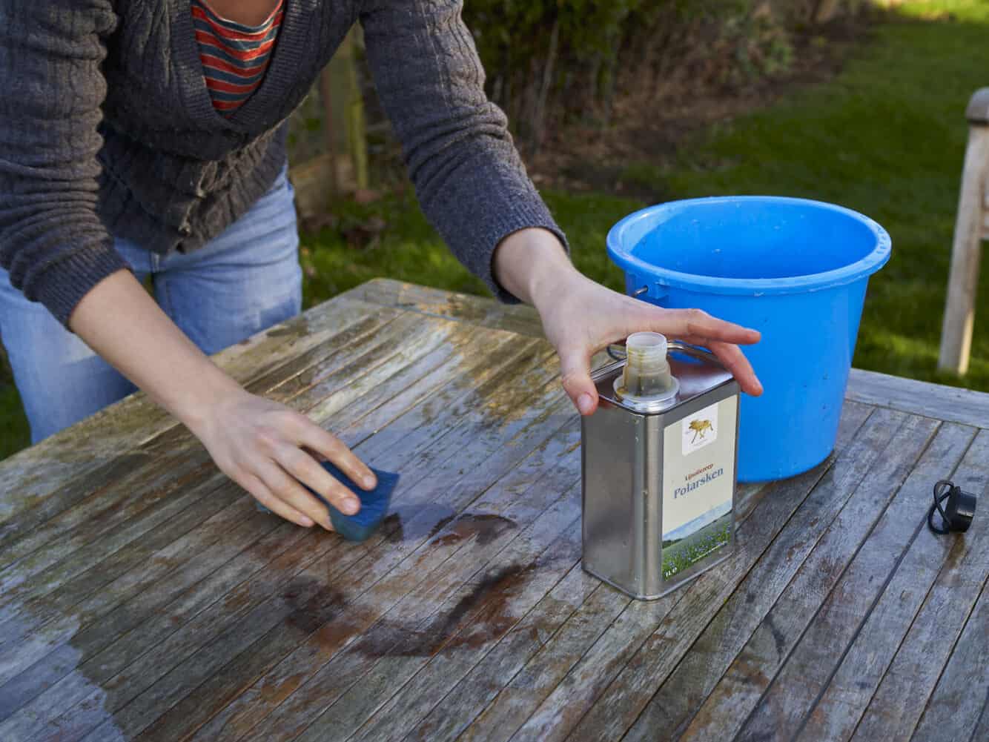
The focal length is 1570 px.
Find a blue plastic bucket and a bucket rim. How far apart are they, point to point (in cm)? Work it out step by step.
Blue plastic bucket: at (767, 297), depth: about 146.6 cm
Bucket rim: at (749, 284), depth: about 145.4 cm
Difference across the image: about 2.3 cm
Depth difference = 146.6 - 145.4 = 1.2 cm
Total distance = sqrt(difference across the image^2 + depth difference^2) = sqrt(2.3^2 + 1.2^2) = 2.6 cm
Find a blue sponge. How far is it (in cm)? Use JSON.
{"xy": [366, 499], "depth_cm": 151.3}
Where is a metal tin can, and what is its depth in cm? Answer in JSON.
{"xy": [660, 479], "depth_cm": 135.8}
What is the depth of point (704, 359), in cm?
141.5
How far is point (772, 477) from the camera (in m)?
1.58
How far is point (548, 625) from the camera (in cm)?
138.6
